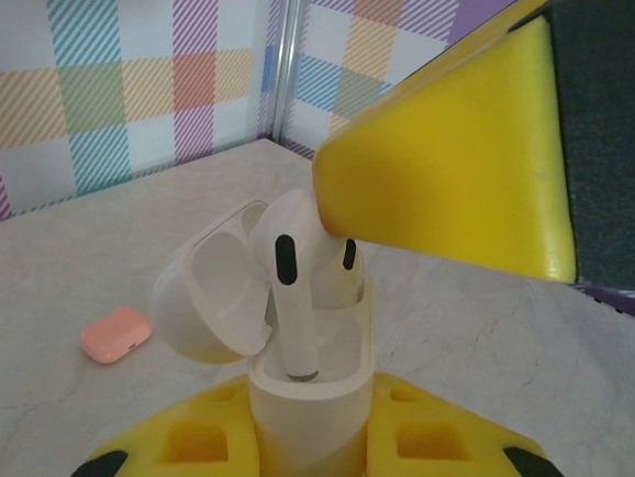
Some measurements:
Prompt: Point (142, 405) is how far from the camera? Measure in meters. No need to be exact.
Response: 0.36 m

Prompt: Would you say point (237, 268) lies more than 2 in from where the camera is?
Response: yep

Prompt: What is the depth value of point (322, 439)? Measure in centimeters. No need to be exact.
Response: 6 cm

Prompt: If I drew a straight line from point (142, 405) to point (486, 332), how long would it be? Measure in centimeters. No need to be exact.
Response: 38 cm

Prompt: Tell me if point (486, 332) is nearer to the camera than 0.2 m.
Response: nope

